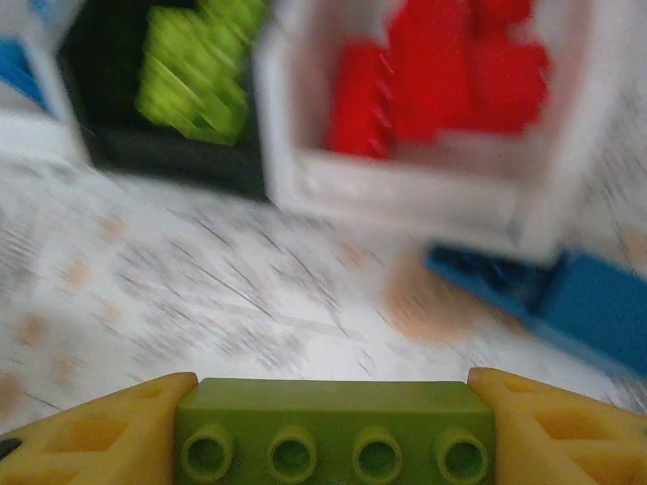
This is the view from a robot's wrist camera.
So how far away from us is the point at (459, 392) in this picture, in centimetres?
8.3 centimetres.
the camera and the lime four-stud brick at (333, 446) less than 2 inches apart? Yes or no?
No.
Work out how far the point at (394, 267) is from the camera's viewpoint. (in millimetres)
194 millimetres.
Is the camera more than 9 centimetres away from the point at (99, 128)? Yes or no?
Yes.
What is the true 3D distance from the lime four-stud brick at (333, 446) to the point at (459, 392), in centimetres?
3.0 centimetres.
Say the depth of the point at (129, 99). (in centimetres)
22.8 centimetres.
